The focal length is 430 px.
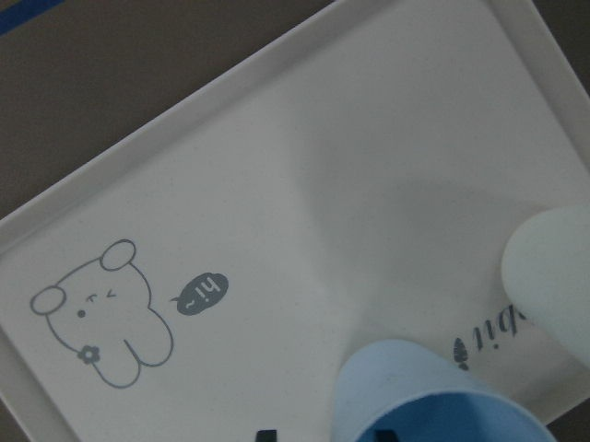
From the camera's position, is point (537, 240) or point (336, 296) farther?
point (336, 296)

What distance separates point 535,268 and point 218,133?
152mm

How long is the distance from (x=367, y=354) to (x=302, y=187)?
0.085 metres

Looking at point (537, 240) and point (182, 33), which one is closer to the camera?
point (537, 240)

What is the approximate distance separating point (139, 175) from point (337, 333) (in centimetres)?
12.4

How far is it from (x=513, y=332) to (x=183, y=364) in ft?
0.542

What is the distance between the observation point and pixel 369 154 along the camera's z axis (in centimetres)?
20.9

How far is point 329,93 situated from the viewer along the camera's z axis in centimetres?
20.7

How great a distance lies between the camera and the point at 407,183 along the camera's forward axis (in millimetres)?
210

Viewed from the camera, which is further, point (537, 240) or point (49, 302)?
point (49, 302)

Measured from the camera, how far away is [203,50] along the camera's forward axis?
0.677 feet

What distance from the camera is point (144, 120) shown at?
208mm

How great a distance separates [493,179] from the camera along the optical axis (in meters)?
0.210

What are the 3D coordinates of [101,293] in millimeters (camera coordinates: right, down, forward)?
(-95, 34, 210)

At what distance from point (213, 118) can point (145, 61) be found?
0.140ft

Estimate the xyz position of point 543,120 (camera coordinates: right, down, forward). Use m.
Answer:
(0.121, -0.051, 0.209)

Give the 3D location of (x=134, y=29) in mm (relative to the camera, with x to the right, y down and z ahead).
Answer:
(-77, -93, 205)

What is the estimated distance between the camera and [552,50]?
19.9 centimetres

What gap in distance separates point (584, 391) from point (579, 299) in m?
0.098

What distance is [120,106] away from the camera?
0.207 meters

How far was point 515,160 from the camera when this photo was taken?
0.210m
